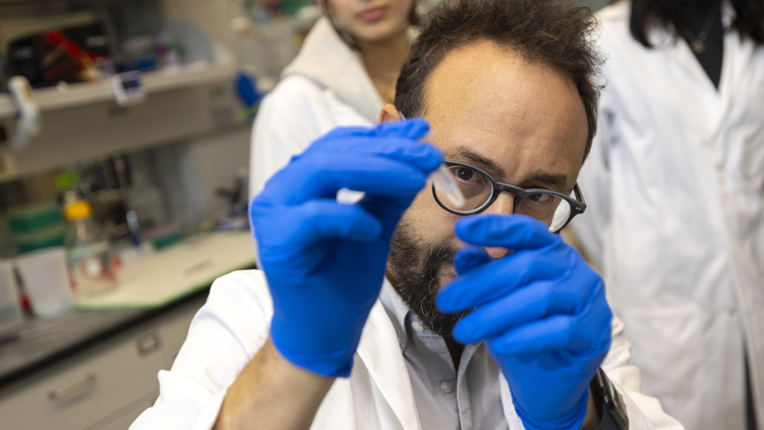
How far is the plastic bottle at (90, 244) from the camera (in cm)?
241.4
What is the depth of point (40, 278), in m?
2.27
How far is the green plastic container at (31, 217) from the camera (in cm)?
255.5
